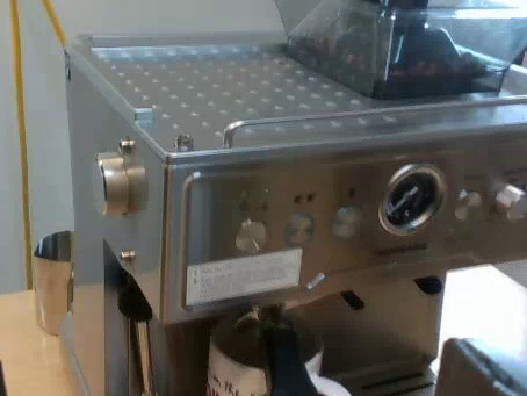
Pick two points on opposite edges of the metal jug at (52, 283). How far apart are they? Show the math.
Actual size ≈ 10.5 cm
Opposite edges: (52, 234), (52, 335)
Size in the image = 335 - 234 = 101 px
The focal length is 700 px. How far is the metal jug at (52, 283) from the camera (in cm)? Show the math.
Depth = focal length · actual size / size in the image = 700 · 10.5 / 101 = 72.8 cm
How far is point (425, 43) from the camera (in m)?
0.432
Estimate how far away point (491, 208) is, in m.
0.436
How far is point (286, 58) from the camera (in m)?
0.525
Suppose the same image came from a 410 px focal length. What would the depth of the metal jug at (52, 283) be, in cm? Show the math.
Depth = focal length · actual size / size in the image = 410 · 10.5 / 101 = 42.6 cm
